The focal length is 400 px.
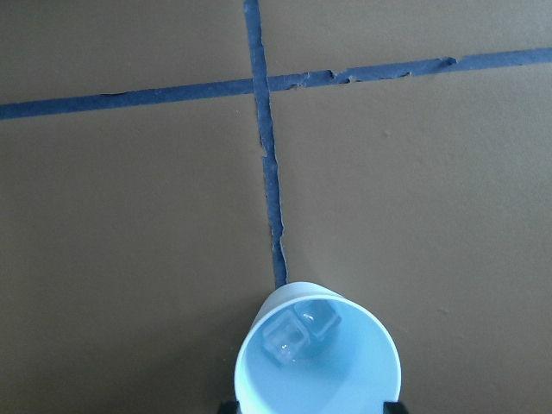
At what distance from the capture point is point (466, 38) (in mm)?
266

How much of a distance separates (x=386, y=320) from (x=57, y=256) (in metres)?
0.223

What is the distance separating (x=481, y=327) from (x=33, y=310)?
0.300 m

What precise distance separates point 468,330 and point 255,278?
0.149 metres

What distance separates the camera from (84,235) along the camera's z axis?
26.2 cm

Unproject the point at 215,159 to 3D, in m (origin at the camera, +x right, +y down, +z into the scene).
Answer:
(-0.041, -0.030, 0.263)

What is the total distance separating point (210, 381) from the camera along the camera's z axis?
0.265 metres

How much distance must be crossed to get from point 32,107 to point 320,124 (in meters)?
0.188

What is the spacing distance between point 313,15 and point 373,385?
0.227 m

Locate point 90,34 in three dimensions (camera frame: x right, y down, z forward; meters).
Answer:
(-0.122, -0.112, 0.259)

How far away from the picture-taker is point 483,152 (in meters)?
0.268

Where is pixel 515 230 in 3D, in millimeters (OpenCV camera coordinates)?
(161, 17, 269)

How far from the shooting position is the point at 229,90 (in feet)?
0.860

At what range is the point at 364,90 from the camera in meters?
0.265

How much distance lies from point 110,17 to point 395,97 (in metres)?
0.194

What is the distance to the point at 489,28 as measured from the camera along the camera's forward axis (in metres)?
0.266

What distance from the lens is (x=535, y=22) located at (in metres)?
0.267

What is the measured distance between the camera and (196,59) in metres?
0.261
